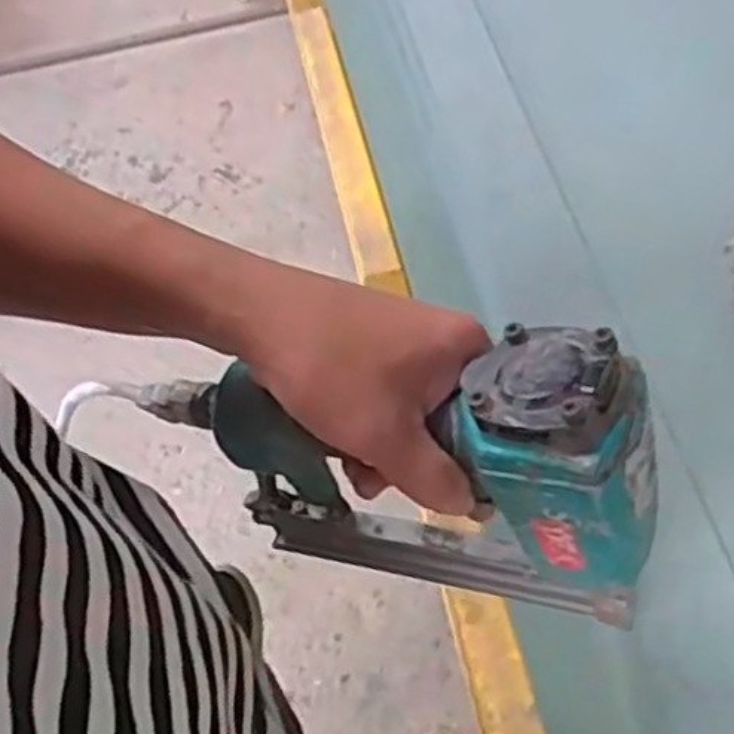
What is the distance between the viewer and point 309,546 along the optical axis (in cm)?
51.3

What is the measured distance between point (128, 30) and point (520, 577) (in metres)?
2.26

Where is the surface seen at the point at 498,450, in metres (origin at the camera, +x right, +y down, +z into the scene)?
(0.048, 0.031, 0.336)

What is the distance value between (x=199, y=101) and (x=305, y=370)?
1870mm

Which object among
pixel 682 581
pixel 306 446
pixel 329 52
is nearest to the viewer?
pixel 306 446

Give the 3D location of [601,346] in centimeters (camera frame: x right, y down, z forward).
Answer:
(8.5, -0.7, 33.4)

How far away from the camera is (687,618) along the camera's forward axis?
0.48 metres

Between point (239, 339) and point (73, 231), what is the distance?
0.07m

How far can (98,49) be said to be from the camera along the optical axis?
2345mm

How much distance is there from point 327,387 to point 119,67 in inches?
84.45

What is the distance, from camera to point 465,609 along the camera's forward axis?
0.68m

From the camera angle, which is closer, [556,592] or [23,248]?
[23,248]

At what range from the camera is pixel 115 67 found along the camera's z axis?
7.542ft

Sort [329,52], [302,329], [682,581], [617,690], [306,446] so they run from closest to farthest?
[302,329]
[306,446]
[682,581]
[617,690]
[329,52]

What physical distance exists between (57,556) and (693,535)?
357mm

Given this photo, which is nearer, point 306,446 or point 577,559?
point 577,559

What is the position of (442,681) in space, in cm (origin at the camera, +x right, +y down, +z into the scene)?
(10.1, 42.2, 124.3)

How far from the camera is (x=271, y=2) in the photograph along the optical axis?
2247mm

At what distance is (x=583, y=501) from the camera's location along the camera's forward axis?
1.074ft

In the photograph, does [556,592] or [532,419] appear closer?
[532,419]

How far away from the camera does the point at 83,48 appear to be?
2.38m

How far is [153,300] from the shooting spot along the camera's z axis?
0.37 m

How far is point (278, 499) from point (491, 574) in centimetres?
12.5
